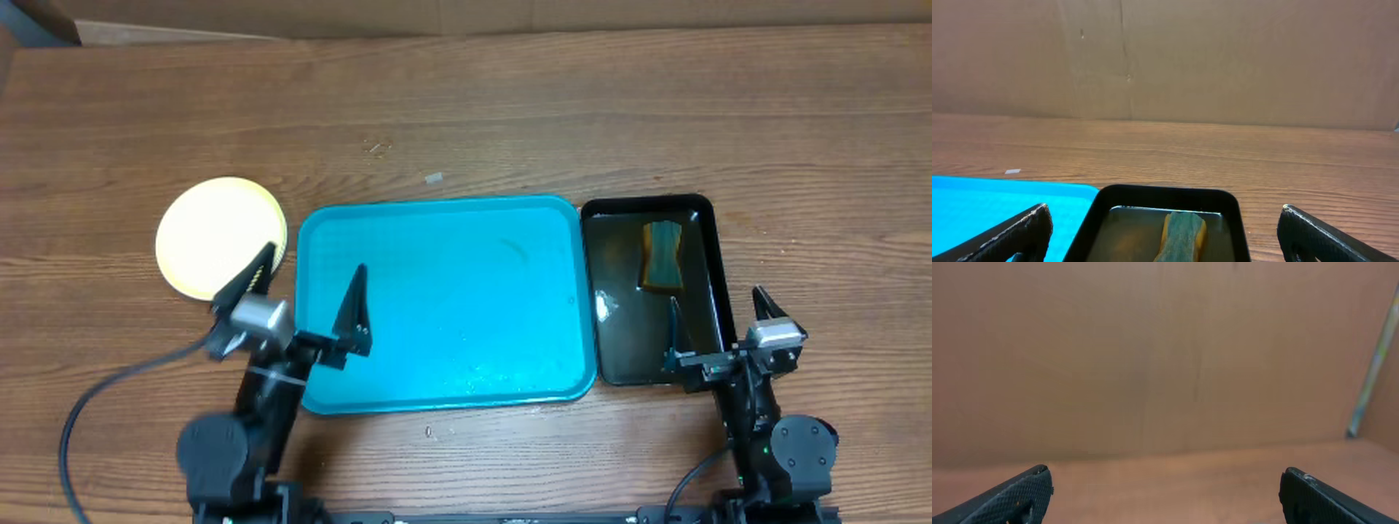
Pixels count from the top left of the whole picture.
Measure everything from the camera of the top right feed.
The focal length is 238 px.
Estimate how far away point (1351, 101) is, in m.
0.565
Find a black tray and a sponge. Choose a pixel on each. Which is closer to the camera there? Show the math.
Black tray: at (1165, 196), depth ≈ 33.4 cm
Sponge: at (1181, 232), depth ≈ 27.4 cm
Comparison: 27.4 < 33.4
Closer to the camera: sponge
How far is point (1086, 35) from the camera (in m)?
0.567
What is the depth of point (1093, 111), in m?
0.663
